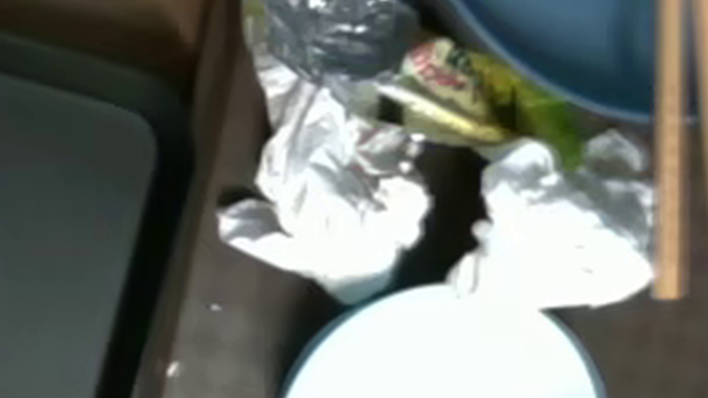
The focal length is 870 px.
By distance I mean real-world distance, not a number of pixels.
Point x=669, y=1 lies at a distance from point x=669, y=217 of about 7.4cm.
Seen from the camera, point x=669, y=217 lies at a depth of 30.6cm.
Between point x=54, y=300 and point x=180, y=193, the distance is 6.1cm.
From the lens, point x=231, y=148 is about 32.5cm away.
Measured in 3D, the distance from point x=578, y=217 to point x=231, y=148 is 12.2cm.
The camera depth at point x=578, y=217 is 29.8cm.
